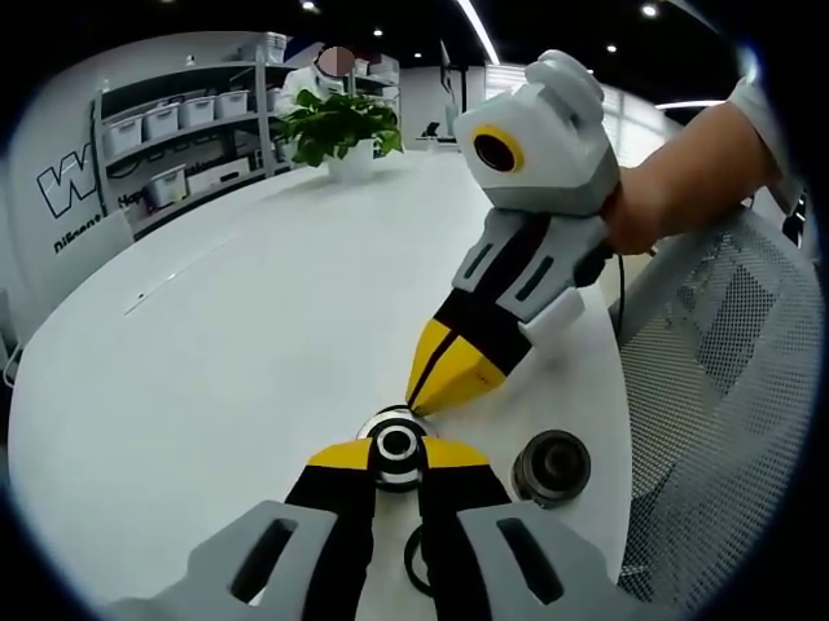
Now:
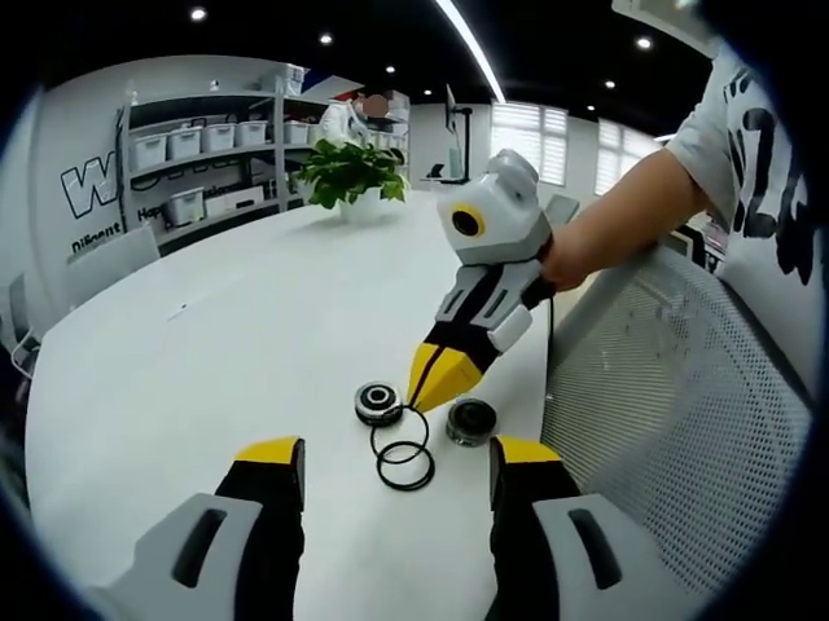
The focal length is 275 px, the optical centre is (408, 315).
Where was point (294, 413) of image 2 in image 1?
[263, 464]
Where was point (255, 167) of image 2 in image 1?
[239, 139]
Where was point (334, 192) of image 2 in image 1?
[321, 147]
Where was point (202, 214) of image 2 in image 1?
[185, 192]
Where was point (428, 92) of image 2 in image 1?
[418, 55]
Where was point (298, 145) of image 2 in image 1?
[283, 112]
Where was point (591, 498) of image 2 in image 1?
on the gripper
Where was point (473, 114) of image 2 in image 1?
[469, 72]
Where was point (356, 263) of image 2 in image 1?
[349, 222]
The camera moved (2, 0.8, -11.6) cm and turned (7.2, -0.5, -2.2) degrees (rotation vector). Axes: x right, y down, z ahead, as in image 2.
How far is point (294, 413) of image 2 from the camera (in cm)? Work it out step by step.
Match in image 1: (263, 464)
Lens distortion: too large to triangulate
Depth by eye: about 23.5 cm
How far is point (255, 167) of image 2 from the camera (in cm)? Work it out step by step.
Match in image 1: (239, 139)
Lens distortion: too large to triangulate
Depth by eye: about 217.5 cm
